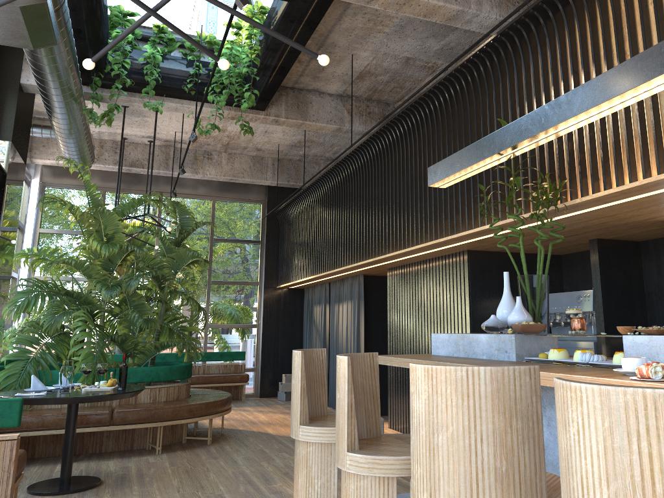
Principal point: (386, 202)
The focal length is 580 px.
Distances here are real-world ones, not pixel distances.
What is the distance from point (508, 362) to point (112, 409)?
15.6 ft

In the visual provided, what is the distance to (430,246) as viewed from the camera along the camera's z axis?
18.7 feet

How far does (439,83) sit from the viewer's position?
5426 mm

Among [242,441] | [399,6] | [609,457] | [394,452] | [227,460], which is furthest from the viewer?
[242,441]

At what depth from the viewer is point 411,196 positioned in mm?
6103

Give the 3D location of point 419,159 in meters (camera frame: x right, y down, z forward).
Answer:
(0.34, -0.45, 6.00)

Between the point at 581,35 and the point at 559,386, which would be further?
the point at 581,35

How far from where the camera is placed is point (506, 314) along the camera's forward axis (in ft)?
12.0

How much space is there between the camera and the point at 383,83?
25.3 feet

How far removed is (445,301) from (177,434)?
338 cm

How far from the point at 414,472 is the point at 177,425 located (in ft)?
17.8

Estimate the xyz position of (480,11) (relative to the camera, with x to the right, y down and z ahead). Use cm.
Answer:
(83, -170, 512)

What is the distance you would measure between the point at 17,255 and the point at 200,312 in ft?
7.66

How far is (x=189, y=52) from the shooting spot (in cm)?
752

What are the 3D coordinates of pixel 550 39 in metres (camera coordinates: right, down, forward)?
(1.18, -1.18, 4.17)

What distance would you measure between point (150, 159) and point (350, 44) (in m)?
5.19

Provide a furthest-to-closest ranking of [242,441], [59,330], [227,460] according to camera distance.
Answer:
[59,330] → [242,441] → [227,460]

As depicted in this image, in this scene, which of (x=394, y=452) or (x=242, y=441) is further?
(x=242, y=441)

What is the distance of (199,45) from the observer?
3005 mm

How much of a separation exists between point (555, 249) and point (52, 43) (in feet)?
16.0

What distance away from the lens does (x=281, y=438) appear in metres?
6.72

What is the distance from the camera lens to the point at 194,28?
7.57 metres

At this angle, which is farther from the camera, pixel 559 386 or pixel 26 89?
pixel 26 89
